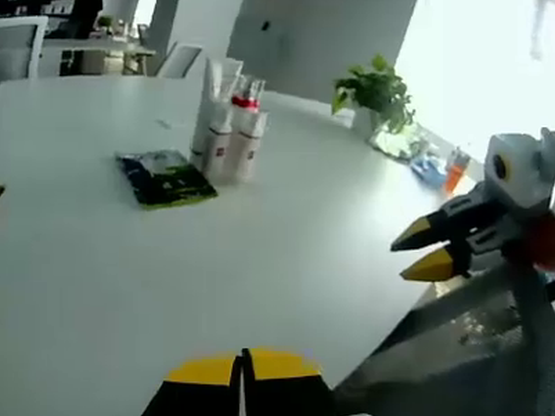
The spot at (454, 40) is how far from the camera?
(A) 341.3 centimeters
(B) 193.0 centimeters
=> B
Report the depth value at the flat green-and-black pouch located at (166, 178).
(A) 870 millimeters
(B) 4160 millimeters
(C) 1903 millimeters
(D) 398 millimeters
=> D
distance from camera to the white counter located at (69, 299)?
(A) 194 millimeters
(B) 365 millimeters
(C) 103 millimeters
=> A
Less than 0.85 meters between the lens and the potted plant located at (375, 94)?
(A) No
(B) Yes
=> A
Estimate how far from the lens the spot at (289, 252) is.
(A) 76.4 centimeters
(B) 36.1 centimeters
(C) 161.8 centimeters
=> B
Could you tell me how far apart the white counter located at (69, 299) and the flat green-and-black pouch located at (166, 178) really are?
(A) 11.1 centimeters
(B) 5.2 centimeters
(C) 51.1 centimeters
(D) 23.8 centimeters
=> D
